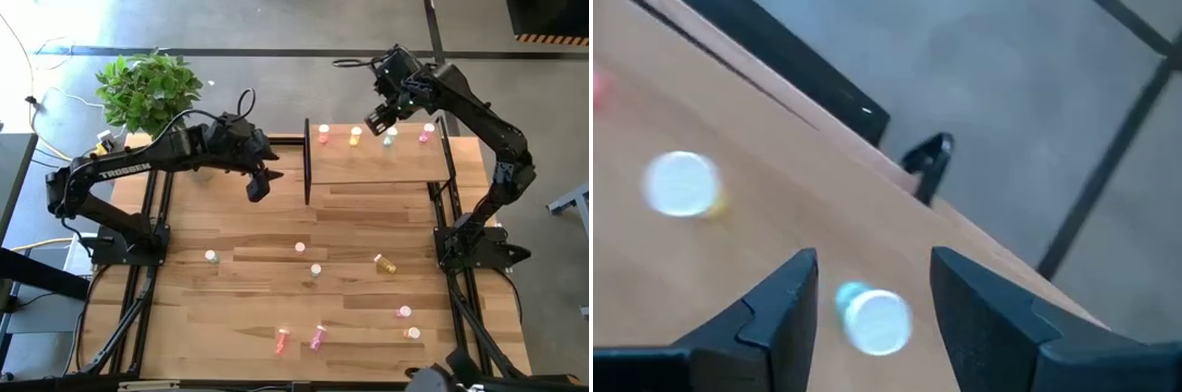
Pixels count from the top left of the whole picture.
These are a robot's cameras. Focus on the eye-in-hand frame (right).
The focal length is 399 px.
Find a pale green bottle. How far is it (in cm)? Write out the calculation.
Pixel: (874, 320)
Endpoints: (873, 288), (873, 354)
Span in pixels = 354 - 288 = 66 px
Actual span ≈ 2.7 cm
Distance from the camera = focal length × actual span / span in pixels = 399 × 2.7 / 66 = 16.3 cm
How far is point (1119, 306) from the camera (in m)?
1.33
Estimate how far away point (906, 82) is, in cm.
127.8
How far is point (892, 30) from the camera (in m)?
1.29
